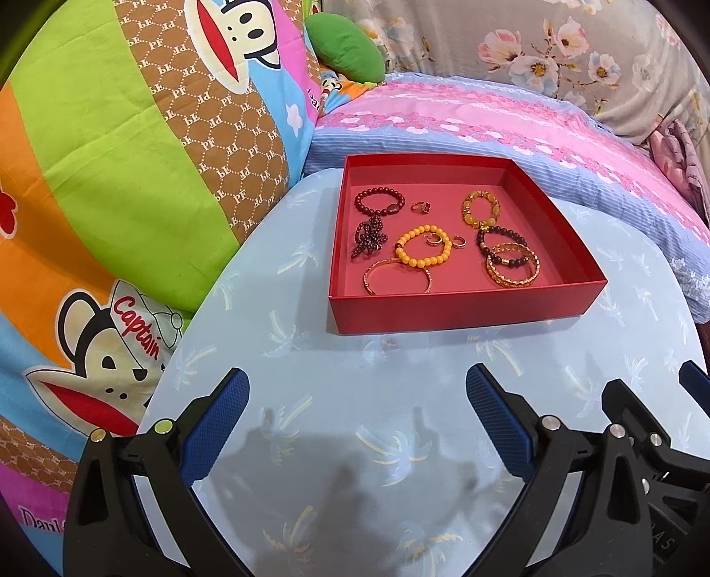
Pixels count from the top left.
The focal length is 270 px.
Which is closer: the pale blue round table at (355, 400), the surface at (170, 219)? pale blue round table at (355, 400)
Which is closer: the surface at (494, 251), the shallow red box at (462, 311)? shallow red box at (462, 311)
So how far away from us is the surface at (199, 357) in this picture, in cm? 21.2
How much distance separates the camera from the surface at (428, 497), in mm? 133
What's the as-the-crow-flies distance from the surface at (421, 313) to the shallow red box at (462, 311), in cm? 3.1
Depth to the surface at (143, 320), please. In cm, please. 22.6
